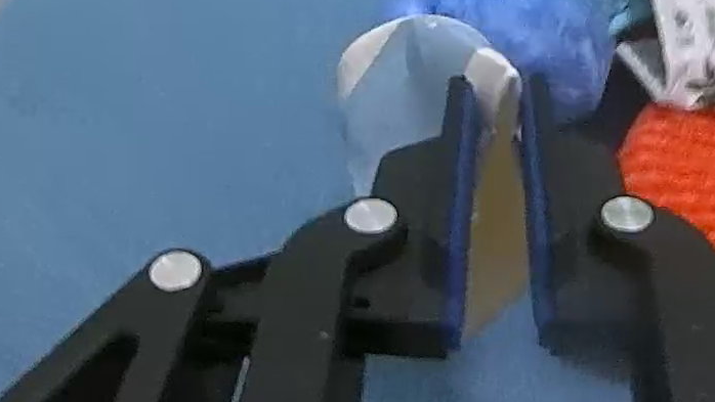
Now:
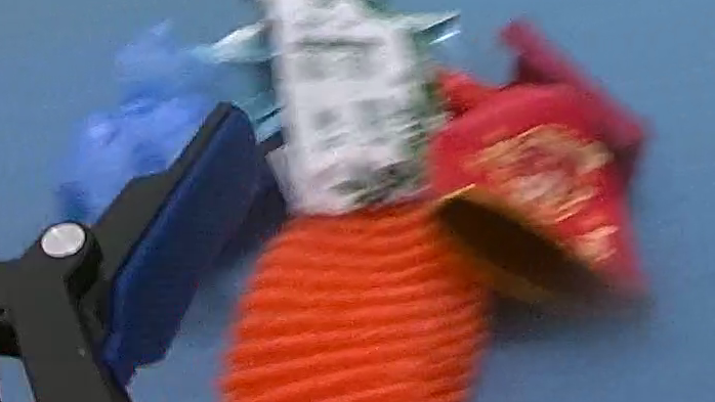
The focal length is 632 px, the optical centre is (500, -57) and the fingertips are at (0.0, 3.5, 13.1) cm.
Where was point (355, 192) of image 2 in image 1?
[699, 92]
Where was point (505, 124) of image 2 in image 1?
out of view
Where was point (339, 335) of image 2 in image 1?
[710, 217]
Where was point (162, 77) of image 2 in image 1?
out of view
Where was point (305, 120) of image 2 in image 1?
[668, 17]
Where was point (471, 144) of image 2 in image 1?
out of view
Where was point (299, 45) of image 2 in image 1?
out of view
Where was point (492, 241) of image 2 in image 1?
out of view
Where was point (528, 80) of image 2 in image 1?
out of view
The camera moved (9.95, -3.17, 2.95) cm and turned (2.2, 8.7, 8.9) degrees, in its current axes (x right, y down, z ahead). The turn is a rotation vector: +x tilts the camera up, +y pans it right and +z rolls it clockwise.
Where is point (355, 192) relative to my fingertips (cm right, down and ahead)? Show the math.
In image 1: (699, 92)
Lens distortion: too large to triangulate
Depth: about 19.1 cm
Right of the camera: about -4.7 cm
Down from the camera: about 8.1 cm
Offset = (right, down, depth) - fingertips = (-4.7, 8.1, 19.1) - (0.0, 3.5, 13.1) = (-4.7, 4.6, 6.0) cm
Between the fingers? no
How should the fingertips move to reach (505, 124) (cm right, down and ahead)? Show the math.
In image 1: out of view, so can't triangulate
Depth: about 21.8 cm
Right of the camera: about 0.2 cm
Down from the camera: about 6.4 cm
Offset = (right, down, depth) - fingertips = (0.2, 6.4, 21.8) - (0.0, 3.5, 13.1) = (0.2, 2.9, 8.7) cm
Between the fingers? no
